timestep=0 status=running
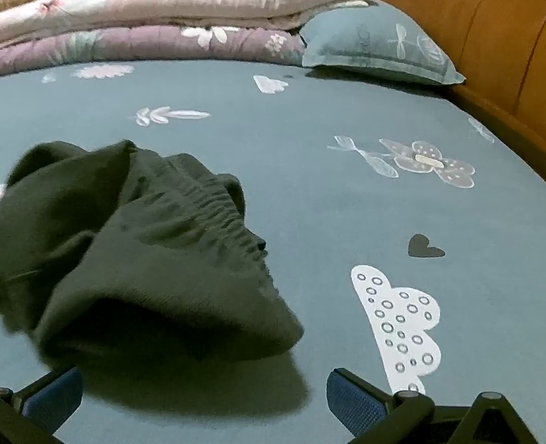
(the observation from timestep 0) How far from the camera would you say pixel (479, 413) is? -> 69 mm.
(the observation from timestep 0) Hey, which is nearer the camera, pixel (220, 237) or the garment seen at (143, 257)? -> The garment seen at (143, 257).
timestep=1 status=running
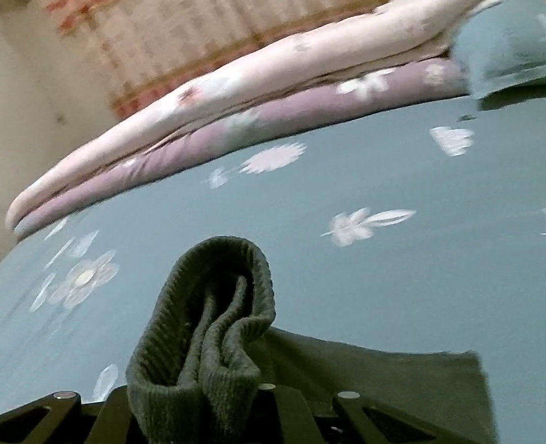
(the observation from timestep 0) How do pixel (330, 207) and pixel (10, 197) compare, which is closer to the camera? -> Pixel (10, 197).
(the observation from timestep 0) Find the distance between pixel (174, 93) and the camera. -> 656 mm.
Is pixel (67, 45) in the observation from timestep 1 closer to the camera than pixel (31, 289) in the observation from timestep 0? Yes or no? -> No.
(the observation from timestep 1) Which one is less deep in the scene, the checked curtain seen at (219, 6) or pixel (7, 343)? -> Pixel (7, 343).
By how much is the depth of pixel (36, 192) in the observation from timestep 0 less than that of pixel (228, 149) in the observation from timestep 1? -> 786 mm.
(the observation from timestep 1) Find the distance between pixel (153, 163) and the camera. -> 1056 mm.
